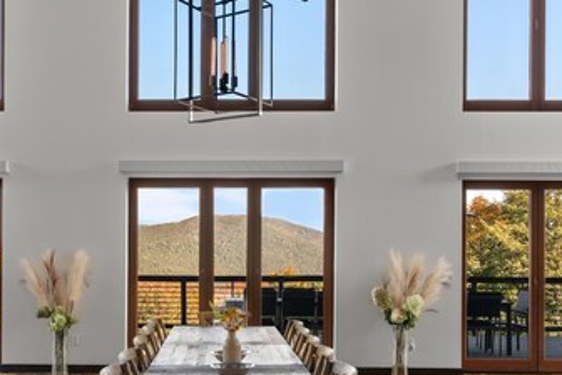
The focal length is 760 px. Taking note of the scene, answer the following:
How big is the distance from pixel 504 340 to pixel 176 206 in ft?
12.6

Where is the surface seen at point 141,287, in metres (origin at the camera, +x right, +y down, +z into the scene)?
(-1.54, 1.10, 8.27)

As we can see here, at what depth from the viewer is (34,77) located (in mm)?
8209

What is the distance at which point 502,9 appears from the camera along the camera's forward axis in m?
8.69

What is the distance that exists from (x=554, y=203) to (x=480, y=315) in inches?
56.9

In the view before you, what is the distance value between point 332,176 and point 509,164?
6.10 feet

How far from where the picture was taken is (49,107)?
8204 millimetres

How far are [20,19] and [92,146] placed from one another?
158cm

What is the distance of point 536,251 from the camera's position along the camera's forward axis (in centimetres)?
842

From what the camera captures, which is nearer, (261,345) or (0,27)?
(261,345)

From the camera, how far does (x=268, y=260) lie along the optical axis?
835 centimetres

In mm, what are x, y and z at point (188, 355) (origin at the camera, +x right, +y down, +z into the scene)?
(-537, 973, 4337)

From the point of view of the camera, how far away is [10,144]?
321 inches

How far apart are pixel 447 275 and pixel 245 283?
84.2 inches

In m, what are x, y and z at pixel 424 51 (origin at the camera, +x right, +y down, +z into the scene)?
(1.52, -1.45, 8.49)

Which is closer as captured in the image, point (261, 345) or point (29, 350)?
point (261, 345)

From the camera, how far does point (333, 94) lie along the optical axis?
27.7 ft

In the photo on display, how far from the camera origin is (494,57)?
8645 mm

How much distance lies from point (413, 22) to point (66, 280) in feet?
15.1

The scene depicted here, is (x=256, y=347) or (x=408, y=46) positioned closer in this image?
(x=256, y=347)

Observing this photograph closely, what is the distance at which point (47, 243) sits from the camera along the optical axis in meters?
8.09
